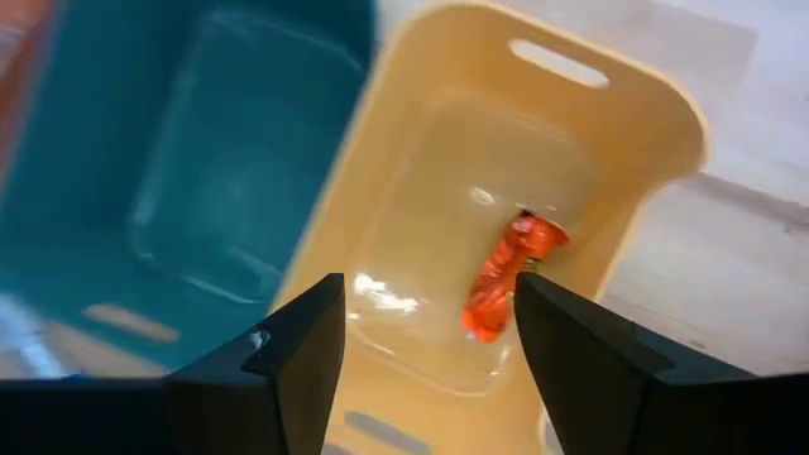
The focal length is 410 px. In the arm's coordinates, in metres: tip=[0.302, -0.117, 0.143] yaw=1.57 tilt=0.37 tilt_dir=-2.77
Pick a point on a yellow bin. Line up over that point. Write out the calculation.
Yellow bin: at (512, 120)
Going straight down, the gripper lands at: (453, 252)
Offset right in the image: about 0.035 m
Offset up in the image: about 0.079 m
Image right, in the arm's axes = (cos(yaw), sin(yaw)) = (cos(1.57), sin(1.57)) = (0.001, 1.000)
Image up, in the arm's axes = (-sin(yaw), cos(yaw)) = (-1.000, 0.001)
Move = offset right * image right + offset up * image up = 0.035 * (0.001, 1.000) + 0.079 * (-1.000, 0.001) = (-0.079, 0.035) m
Goal = tip + move = (0.302, -0.117) + (-0.079, 0.035) = (0.223, -0.082) m
Length of the move = sqrt((-0.079)^2 + 0.035^2) = 0.086 m
Lined up before the move (within 0.02 m)? 0.086 >= 0.02, so no
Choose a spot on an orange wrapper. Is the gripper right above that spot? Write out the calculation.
Orange wrapper: at (535, 235)
Going straight down, the gripper lands at: (453, 252)
Offset right in the image: about 0.046 m
Offset up in the image: about 0.011 m
Image right, in the arm's axes = (cos(yaw), sin(yaw)) = (cos(1.57), sin(1.57)) = (0.001, 1.000)
Image up, in the arm's axes = (-sin(yaw), cos(yaw)) = (-1.000, 0.001)
Move = offset right * image right + offset up * image up = 0.046 * (0.001, 1.000) + 0.011 * (-1.000, 0.001) = (-0.011, 0.046) m
Goal = tip + move = (0.302, -0.117) + (-0.011, 0.046) = (0.291, -0.071) m
Length of the move = sqrt((-0.011)^2 + 0.046^2) = 0.047 m
Lined up (within 0.02 m)? 0.047 >= 0.02, so no
